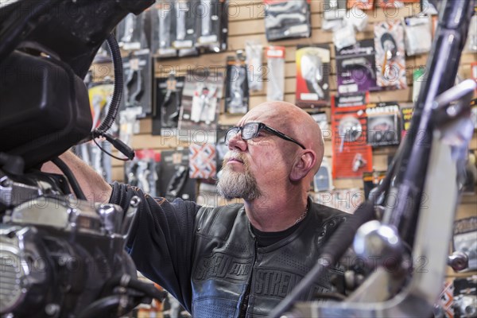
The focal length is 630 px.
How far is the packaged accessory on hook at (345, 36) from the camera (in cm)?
394.9
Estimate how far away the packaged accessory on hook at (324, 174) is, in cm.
387.3
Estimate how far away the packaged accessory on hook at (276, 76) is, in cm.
405.5
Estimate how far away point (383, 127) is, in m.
3.803
